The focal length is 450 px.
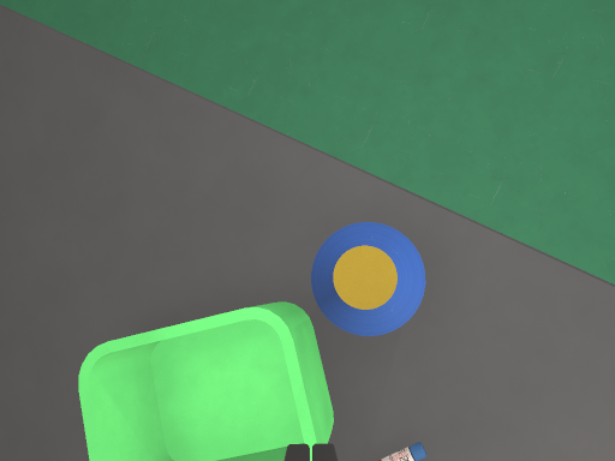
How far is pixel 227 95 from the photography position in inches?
49.21

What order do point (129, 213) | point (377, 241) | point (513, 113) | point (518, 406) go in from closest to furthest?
point (377, 241) < point (518, 406) < point (129, 213) < point (513, 113)

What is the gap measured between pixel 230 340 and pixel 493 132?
99.5cm

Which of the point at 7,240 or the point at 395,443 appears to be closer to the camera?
the point at 395,443

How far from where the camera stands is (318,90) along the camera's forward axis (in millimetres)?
1209

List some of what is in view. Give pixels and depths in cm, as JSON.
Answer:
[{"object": "bin", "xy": [208, 389], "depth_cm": 34.2}, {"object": "bottle", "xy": [368, 279], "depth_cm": 21.0}]

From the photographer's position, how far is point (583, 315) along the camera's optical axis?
31.0 cm

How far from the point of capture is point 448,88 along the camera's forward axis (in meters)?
1.154

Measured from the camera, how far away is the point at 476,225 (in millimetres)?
328

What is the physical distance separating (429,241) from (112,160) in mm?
269

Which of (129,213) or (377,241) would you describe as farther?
(129,213)

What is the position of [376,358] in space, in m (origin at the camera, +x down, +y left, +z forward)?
(0.094, -0.051, 0.328)

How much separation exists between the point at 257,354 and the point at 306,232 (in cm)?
10.0

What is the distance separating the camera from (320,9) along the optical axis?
48.65 inches

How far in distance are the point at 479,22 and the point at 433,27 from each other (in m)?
0.118

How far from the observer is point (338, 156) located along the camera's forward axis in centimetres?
118.0

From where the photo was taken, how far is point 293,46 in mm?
1235

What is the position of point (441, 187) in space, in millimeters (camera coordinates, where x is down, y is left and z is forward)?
(-107, -337, 1128)
